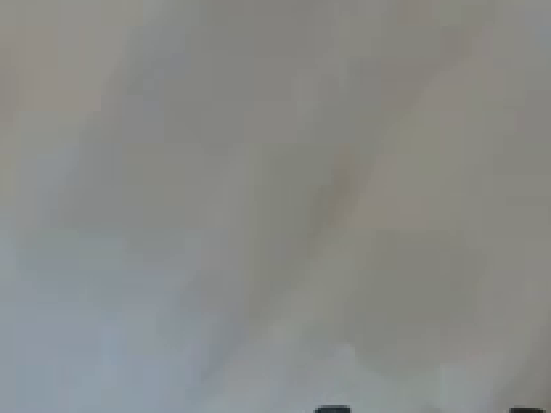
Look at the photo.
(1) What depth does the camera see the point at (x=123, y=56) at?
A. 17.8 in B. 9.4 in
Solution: B
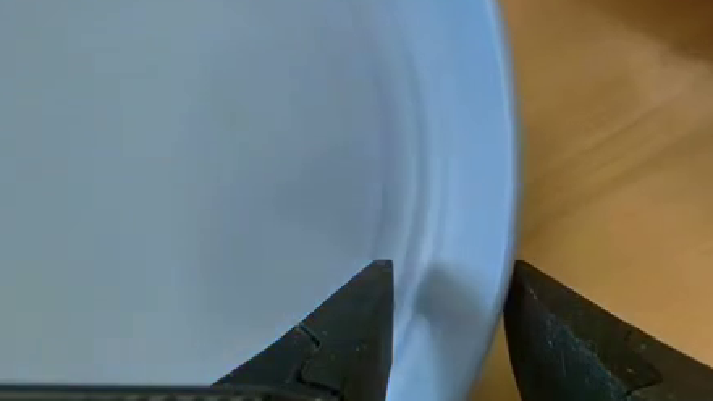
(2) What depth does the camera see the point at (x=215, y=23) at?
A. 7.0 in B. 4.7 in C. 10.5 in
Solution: B
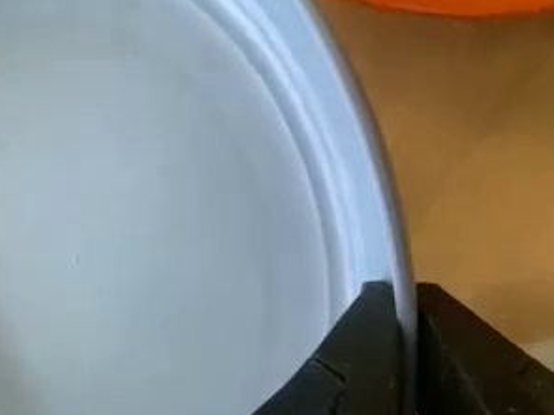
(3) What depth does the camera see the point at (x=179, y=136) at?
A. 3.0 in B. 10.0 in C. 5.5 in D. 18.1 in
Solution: C
